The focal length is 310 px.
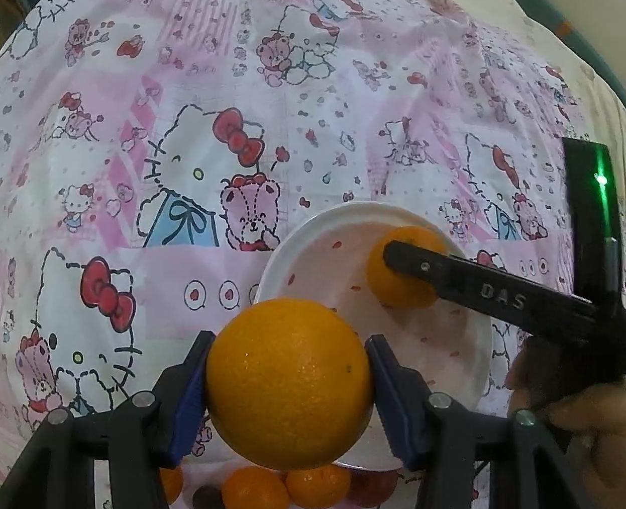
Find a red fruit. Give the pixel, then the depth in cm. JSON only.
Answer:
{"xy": [372, 486], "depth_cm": 16.8}

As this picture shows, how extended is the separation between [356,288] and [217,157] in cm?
14.7

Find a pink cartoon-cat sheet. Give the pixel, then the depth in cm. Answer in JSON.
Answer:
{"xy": [188, 139], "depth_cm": 22.0}

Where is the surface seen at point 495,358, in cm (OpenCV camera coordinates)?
(17.2, 9.5, 24.2)

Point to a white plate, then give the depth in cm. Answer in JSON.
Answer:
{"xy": [339, 212], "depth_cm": 22.9}

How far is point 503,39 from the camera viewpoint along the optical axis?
532 millimetres

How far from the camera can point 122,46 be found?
8.25 inches

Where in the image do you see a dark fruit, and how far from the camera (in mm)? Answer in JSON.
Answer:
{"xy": [208, 498], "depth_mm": 143}

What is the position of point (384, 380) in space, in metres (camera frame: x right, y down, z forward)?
(0.023, 0.039, 0.089)

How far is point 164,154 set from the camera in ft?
0.686

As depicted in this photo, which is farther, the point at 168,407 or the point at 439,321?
the point at 439,321

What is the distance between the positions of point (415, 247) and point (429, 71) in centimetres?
28.3

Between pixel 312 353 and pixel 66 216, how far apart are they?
18.4 cm

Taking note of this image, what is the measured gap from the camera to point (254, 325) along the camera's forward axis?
0.311 feet

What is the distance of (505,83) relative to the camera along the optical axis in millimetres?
403

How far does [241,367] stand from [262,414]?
1.5cm

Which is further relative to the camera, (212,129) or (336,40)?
(336,40)

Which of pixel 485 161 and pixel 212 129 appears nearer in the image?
pixel 212 129

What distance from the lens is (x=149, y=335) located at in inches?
6.55

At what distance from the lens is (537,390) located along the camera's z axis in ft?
0.414

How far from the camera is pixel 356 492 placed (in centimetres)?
16.9
